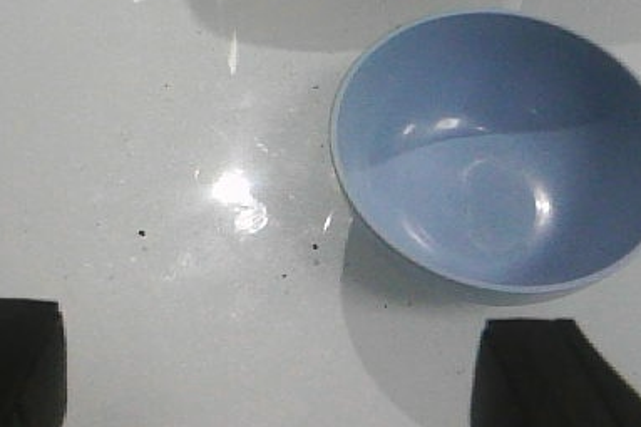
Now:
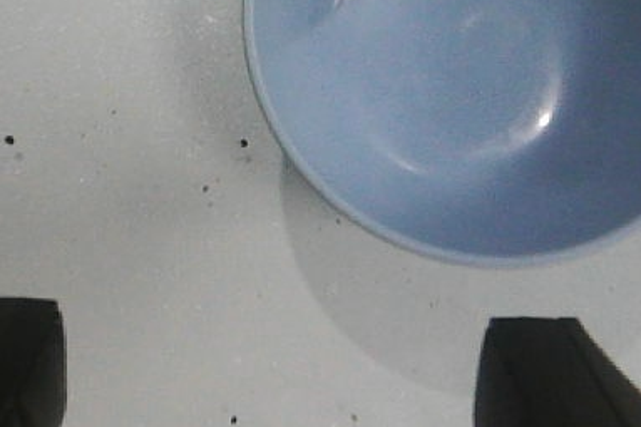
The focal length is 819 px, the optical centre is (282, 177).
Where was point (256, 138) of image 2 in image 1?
[325, 245]
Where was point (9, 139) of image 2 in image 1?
[141, 233]
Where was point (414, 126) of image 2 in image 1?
[443, 241]
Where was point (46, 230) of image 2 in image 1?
[161, 297]
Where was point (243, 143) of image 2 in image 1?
[314, 246]
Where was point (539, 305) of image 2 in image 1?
hidden
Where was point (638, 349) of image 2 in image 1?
hidden
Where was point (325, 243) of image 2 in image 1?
[374, 321]
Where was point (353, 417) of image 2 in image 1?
out of view
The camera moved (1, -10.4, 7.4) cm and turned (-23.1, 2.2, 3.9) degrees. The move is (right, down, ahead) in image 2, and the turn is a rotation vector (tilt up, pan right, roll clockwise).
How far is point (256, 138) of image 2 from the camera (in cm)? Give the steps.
Same point in image 1: (325, 245)
Lens distortion: small
With the camera's turn undone = (325, 245) rotated by (23.1, -2.2, -3.9) degrees = (287, -97)
Shift in y = -97 - 138 = -235 px
Pixels from centre = -97 - 177 = -274 px
Depth = (focal length * move down - pixels from centre * move ahead) / shift = (819 * (-10.4) - (-274) * 7.4) / (-235) = (-8517.6 - (-2027.6)) / (-235) = -6490 / (-235) = 27.6 cm
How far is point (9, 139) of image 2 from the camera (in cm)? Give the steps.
Same point in image 1: (141, 233)
Lens distortion: small
With the camera's turn undone = (141, 233) rotated by (23.1, -2.2, -3.9) degrees = (92, -97)
Shift in y = -97 - 139 = -236 px
Pixels from centre = -97 - 177 = -274 px
Depth = (focal length * move down - pixels from centre * move ahead) / shift = (819 * (-10.4) - (-274) * 7.4) / (-236) = (-8517.6 - (-2027.6)) / (-236) = -6490 / (-236) = 27.5 cm
